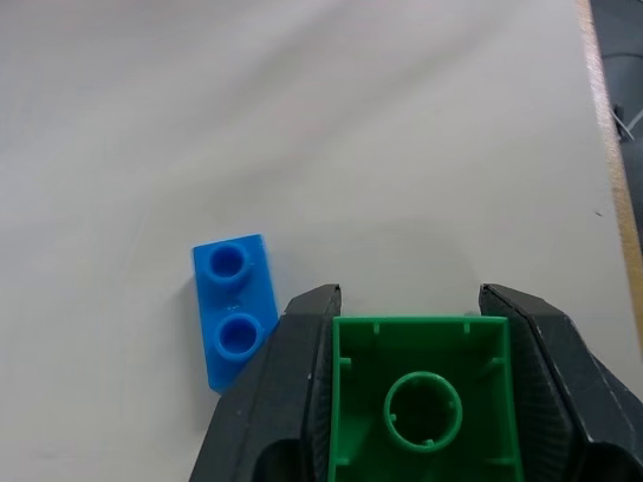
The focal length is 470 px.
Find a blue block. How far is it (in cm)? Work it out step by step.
Position in the image: (232, 275)
Endpoints: (199, 319), (275, 308)
Size in pixels = √((275 - 199)² + (319 - 308)²) = 77 px
True size ≈ 1.6 cm
Distance = focal length × true size / size in pixels = 470 × 1.6 / 77 = 9.8 cm
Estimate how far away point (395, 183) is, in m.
0.125
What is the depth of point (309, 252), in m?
0.116
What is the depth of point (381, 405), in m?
0.089
